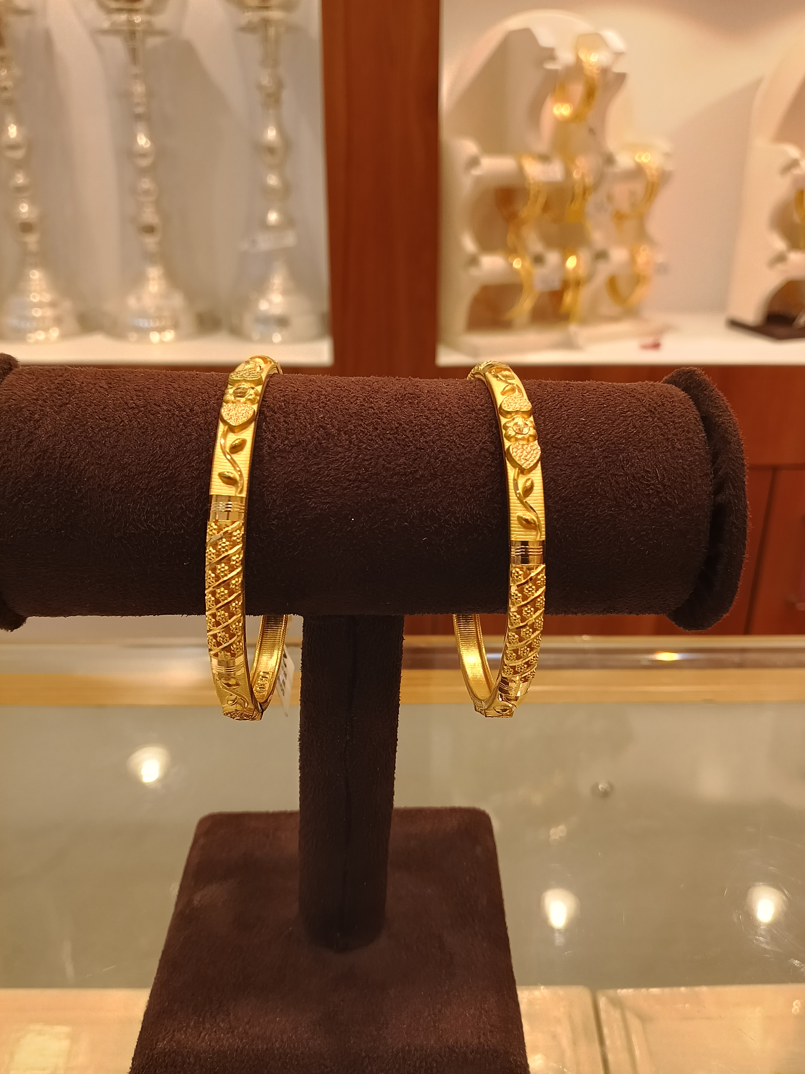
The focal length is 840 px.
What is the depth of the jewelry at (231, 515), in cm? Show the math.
Edge pixels: (247, 359), (245, 720)
Real size ≈ 6.8 cm
Size in pixels = √((247 - 245)² + (720 - 359)²) = 361 px
Distance from the camera = focal length × real size / size in pixels = 840 × 6.8 / 361 = 15.8 cm
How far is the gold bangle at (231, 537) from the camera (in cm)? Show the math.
Edge pixels: (240, 365), (252, 721)
Real size ≈ 6.7 cm
Size in pixels = √((252 - 240)² + (721 - 365)²) = 356 px
Distance from the camera = focal length × real size / size in pixels = 840 × 6.7 / 356 = 15.8 cm
